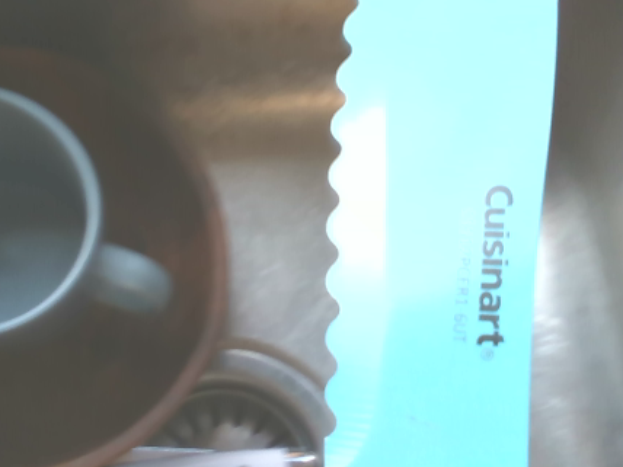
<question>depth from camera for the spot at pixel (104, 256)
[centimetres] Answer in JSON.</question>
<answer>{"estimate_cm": 30.1}</answer>
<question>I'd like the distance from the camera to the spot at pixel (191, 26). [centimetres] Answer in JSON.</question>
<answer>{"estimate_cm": 37.0}</answer>
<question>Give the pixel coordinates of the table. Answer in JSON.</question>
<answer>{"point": null}</answer>
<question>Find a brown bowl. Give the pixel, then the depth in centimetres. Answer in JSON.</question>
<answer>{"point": [18, 418], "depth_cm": 34.5}</answer>
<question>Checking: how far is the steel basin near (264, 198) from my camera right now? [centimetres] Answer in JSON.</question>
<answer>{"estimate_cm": 40.1}</answer>
